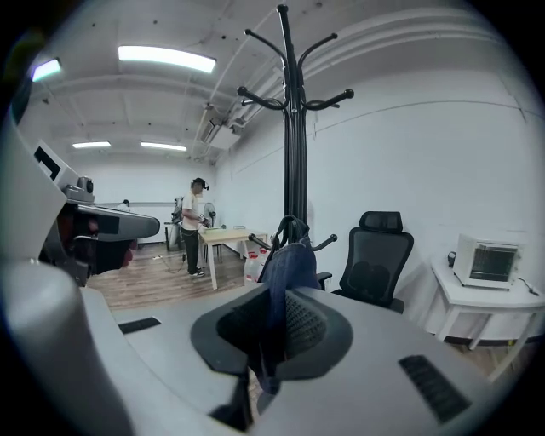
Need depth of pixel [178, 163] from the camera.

Depth: 3.89 m.

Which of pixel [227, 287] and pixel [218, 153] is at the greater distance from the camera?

The farther one is pixel [218, 153].

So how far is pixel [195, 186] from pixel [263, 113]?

The distance is about 2.04 m.

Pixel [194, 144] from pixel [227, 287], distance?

~4.05 m

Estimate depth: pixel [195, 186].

2.10 m, roughly.

